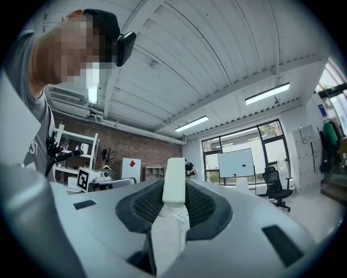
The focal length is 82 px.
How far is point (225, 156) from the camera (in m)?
2.683
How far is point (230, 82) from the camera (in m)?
1.359
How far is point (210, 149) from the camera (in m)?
3.827
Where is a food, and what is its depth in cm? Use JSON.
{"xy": [175, 176], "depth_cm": 9.5}
